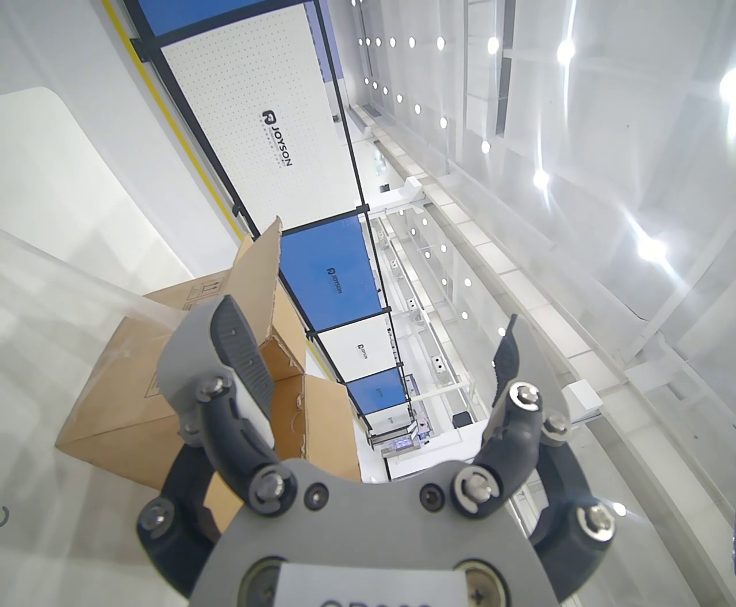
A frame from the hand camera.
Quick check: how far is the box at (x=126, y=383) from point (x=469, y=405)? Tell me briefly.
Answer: From the box at (x=126, y=383) to point (x=469, y=405) it is 7.72 metres.
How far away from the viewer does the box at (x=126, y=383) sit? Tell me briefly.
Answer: The box at (x=126, y=383) sits 0.30 metres from the camera.
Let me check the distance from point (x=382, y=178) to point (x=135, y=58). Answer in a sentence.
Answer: The segment joining point (x=382, y=178) and point (x=135, y=58) has a length of 7.15 metres.
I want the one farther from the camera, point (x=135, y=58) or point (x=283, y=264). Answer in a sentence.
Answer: Of the two, point (x=135, y=58) and point (x=283, y=264), the farther is point (x=283, y=264).
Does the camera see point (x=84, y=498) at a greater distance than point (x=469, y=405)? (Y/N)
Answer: N
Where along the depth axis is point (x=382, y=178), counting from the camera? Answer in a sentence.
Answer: The distance from the camera to point (x=382, y=178) comes out to 8.07 metres.
